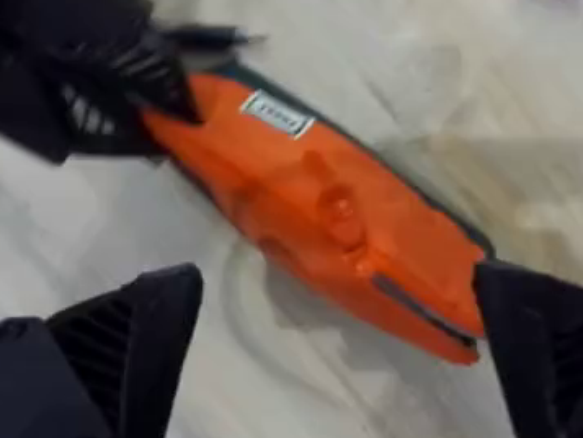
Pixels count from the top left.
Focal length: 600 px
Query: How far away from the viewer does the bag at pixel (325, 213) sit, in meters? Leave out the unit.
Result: 0.282
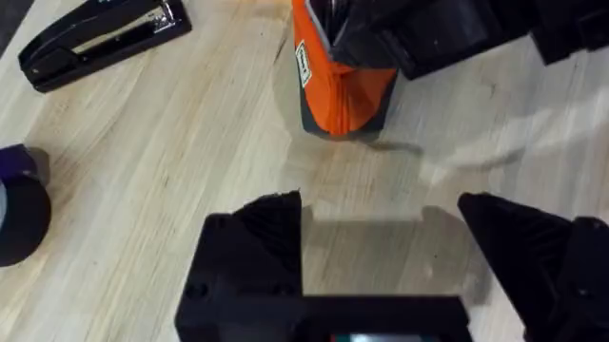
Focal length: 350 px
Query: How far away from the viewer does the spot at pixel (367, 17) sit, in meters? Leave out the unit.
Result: 0.143
